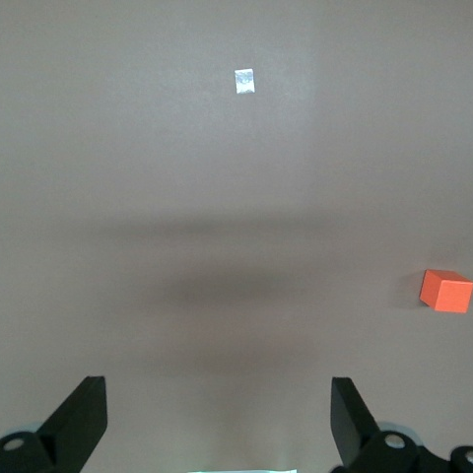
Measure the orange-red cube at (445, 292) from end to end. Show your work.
Real size ≈ 6.3 cm
Endpoints: (442, 311), (450, 271)
Apparent size = √((450 − 442)² + (311 − 271)²) = 41 px
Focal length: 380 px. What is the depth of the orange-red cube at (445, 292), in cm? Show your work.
Distance = focal length × real size / apparent size = 380 × 6.3 / 41 = 58.4 cm
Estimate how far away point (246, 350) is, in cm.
60.6
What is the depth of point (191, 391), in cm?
61.9
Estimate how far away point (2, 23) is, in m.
0.48
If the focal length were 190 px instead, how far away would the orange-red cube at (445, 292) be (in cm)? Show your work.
Distance = focal length × real size / apparent size = 190 × 6.3 / 41 = 29.2 cm
